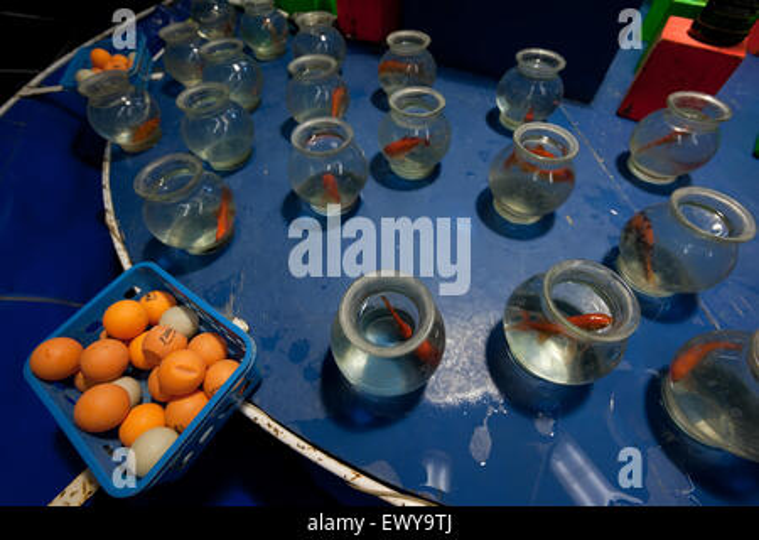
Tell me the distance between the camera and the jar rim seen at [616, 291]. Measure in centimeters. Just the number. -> 34.9
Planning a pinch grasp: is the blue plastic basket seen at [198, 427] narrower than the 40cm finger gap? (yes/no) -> yes
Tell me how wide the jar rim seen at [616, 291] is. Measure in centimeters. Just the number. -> 7.7
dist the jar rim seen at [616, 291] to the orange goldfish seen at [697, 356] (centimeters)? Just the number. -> 7.8
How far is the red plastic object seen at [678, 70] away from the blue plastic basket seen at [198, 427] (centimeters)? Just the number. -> 66.1
